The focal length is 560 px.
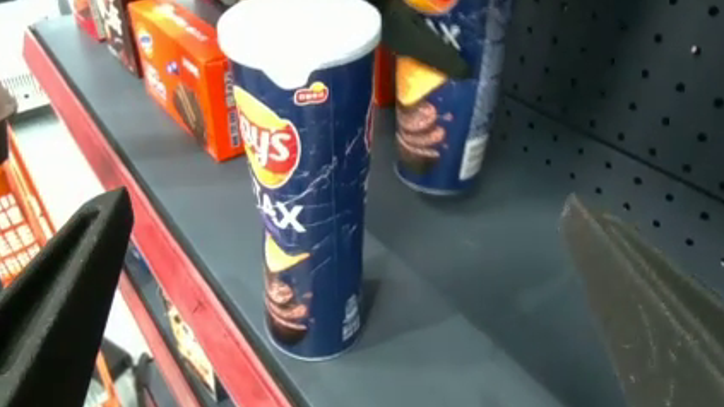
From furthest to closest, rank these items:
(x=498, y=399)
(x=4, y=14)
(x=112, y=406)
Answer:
(x=4, y=14) → (x=112, y=406) → (x=498, y=399)

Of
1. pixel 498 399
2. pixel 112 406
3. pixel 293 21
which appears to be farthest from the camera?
pixel 112 406

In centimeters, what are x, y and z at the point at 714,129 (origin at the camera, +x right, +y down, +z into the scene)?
(22.4, -4.7, 38.3)

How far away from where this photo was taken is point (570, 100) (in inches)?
18.06

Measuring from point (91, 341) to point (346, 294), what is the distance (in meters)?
0.23

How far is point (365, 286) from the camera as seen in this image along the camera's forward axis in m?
0.39

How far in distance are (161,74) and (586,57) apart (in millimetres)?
373

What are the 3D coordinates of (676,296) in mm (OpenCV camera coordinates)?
(50, 15, 95)

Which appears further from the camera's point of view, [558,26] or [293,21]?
[558,26]

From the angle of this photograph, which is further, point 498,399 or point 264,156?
point 498,399

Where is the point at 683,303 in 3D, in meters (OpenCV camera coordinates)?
(0.051, 0.016, 0.093)

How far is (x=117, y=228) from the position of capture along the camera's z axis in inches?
4.25

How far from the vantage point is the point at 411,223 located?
439 mm

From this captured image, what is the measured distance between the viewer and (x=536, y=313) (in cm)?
36.8

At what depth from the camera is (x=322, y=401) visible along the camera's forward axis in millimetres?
330

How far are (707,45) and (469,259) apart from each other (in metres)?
0.20

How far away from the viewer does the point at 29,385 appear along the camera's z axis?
7.3 centimetres

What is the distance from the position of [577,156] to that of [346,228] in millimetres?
259

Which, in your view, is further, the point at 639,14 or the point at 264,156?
the point at 639,14

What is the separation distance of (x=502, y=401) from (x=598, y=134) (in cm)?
23.0

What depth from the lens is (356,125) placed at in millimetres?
251

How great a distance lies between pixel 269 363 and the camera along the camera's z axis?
354 mm

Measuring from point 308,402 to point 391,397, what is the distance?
0.160 feet
